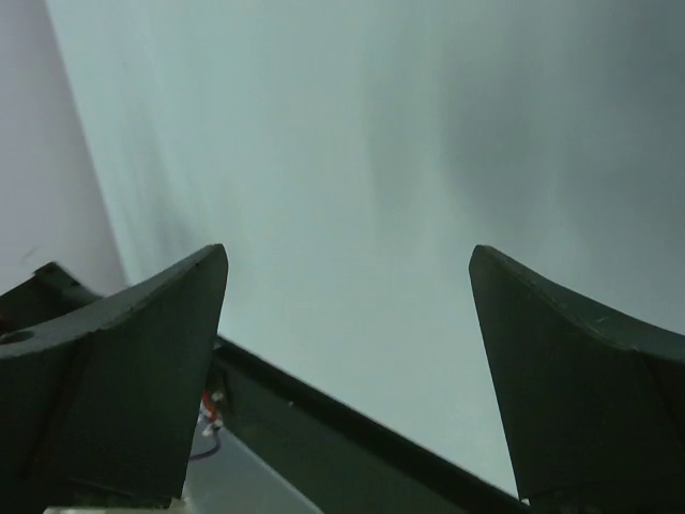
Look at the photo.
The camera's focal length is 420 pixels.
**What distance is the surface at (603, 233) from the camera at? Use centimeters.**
Roughly 17.7 centimeters.

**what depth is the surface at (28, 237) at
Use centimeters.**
Roughly 68.1 centimeters.

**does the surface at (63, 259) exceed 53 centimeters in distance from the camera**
Yes.

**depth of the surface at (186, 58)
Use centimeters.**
Roughly 38.1 centimeters.

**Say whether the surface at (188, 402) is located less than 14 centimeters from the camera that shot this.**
Yes.

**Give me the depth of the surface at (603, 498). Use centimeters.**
Roughly 7.4 centimeters.

